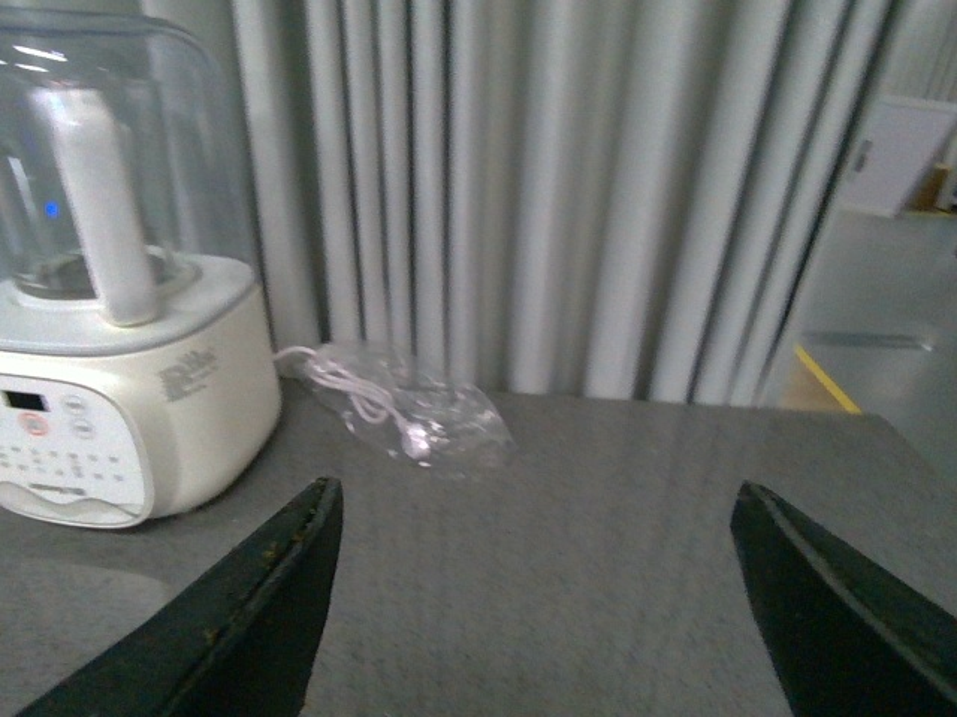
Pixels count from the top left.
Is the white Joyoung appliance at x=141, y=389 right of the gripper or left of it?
Left.
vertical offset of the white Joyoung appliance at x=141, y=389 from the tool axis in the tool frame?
Down: 0.148 m.
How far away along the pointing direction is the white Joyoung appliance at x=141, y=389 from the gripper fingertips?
About 0.269 m.
